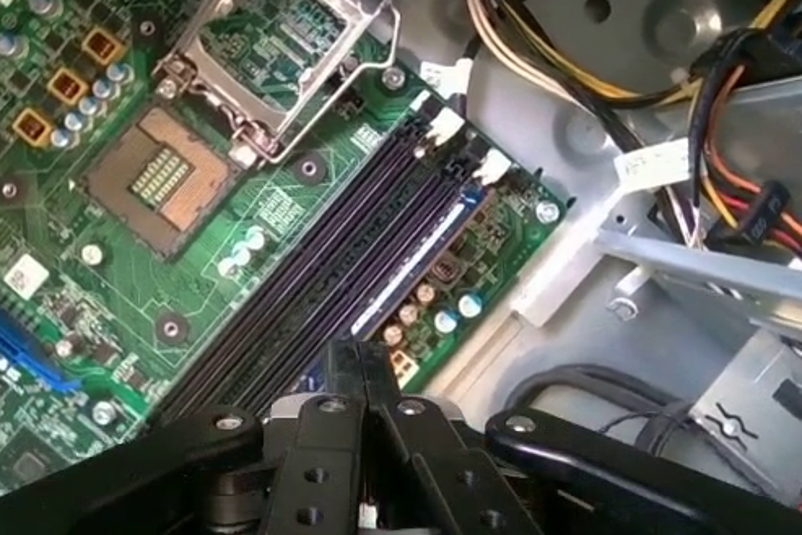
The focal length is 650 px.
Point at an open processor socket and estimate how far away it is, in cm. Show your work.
Location: (156, 176)
Edge pixels: (116, 141), (204, 217)
Apparent size = sqrt((204 - 116)**2 + (217 - 141)**2) = 116 px
True size ~ 4.0 cm
Depth = focal length * true size / apparent size = 650 * 4.0 / 116 = 22.4 cm
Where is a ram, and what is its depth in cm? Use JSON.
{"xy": [417, 254], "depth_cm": 21.6}
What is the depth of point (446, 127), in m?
0.208
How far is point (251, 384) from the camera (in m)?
0.223
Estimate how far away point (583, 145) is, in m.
0.237
